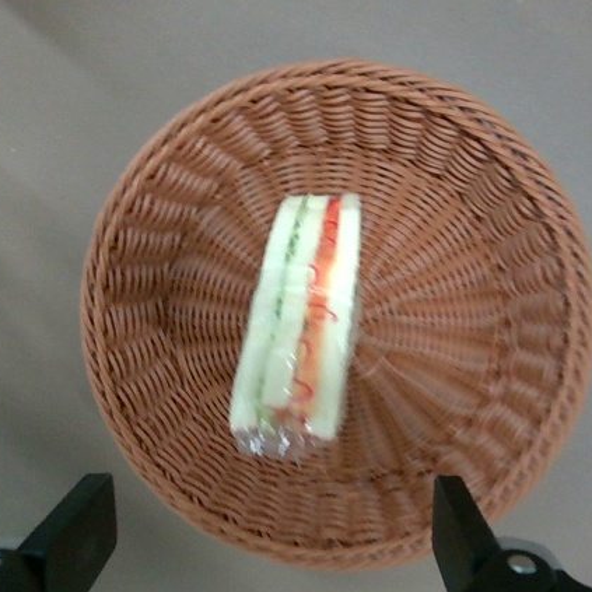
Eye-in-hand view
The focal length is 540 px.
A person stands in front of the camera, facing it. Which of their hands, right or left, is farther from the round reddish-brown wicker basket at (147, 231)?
left
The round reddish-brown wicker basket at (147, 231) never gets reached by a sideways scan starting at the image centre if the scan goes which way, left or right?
right
